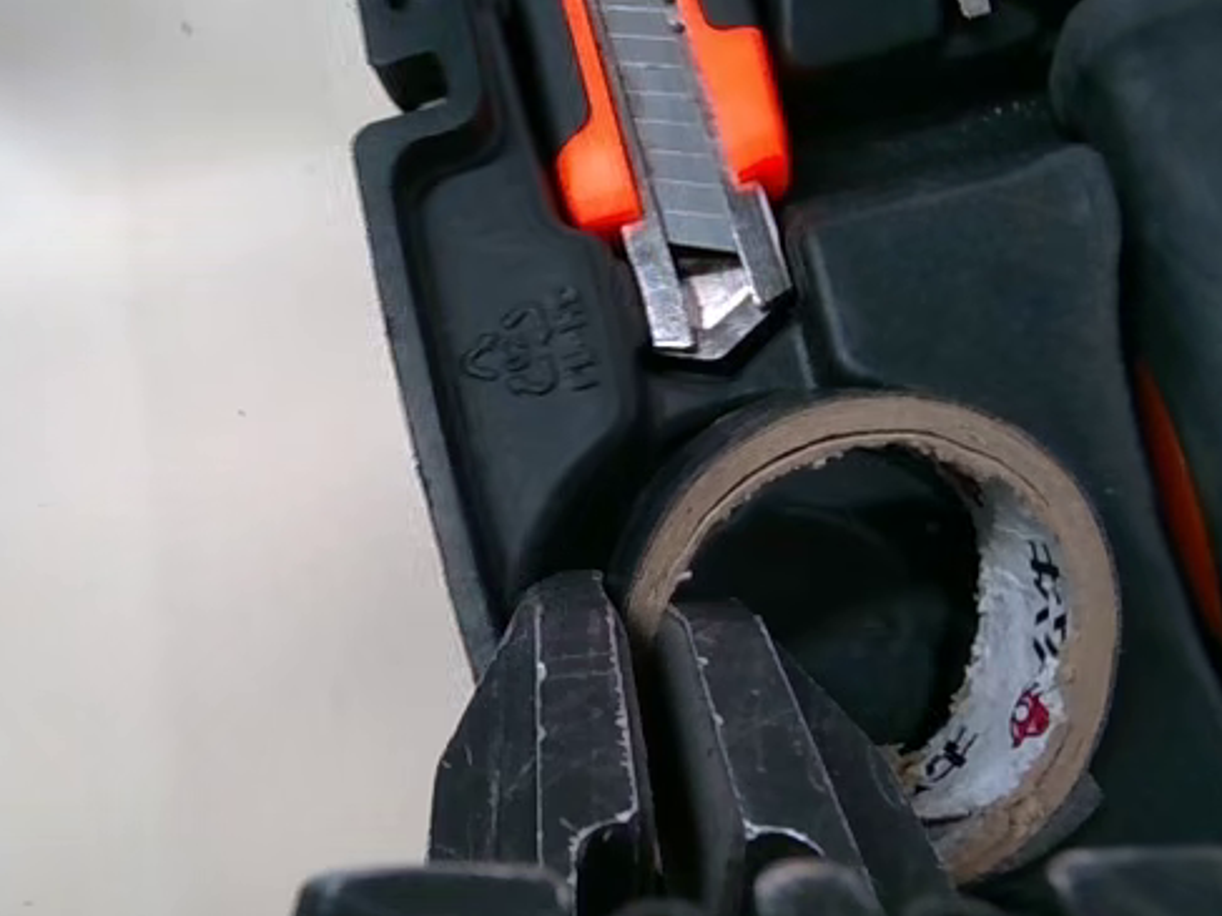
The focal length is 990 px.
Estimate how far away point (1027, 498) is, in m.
0.105
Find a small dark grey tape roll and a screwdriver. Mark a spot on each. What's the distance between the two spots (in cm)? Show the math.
Small dark grey tape roll: at (994, 781), depth ~ 10.8 cm
Screwdriver: at (663, 121), depth ~ 12.4 cm
Difference across the image ~ 8.7 cm
Depth difference = 12.4 - 10.8 = 1.6 cm
Straight-line distance = sqrt(difference across the image**2 + depth difference**2) = sqrt(8.7**2 + 1.6**2) = 8.8 cm
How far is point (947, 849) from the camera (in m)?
0.107
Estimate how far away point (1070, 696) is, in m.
0.105
